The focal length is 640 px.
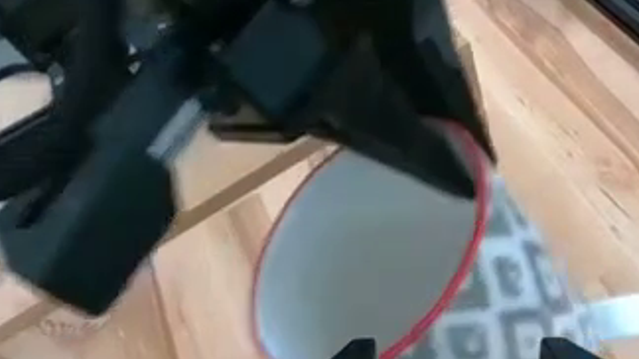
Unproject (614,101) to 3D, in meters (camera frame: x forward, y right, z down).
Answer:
(0.428, 0.205, -0.055)

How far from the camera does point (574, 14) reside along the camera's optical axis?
19.34 inches

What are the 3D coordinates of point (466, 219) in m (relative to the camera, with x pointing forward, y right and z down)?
(0.185, 0.043, 0.012)

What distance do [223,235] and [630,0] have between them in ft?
1.141

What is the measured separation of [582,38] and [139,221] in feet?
1.424

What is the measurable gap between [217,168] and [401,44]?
0.117 meters

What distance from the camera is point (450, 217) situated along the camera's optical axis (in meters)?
0.188

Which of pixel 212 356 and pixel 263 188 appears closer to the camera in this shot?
pixel 212 356

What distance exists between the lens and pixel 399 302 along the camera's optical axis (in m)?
0.183

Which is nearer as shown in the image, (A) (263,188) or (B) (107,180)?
(B) (107,180)

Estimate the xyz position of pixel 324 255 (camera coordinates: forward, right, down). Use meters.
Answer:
(0.197, 0.002, 0.024)

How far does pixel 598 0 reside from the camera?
0.484 meters

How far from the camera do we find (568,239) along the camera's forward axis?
377 millimetres

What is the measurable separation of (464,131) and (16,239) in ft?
0.383

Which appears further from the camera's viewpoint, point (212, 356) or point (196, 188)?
point (212, 356)

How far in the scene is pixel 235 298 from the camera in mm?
440

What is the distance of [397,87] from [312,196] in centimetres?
4.9

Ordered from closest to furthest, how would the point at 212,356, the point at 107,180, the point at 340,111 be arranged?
the point at 107,180, the point at 340,111, the point at 212,356

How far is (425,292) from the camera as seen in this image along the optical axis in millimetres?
180

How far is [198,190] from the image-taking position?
0.870 feet

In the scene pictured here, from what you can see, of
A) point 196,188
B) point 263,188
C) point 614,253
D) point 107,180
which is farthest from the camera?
point 263,188

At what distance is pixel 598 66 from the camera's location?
45.3 centimetres

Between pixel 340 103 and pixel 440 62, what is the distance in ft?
0.121
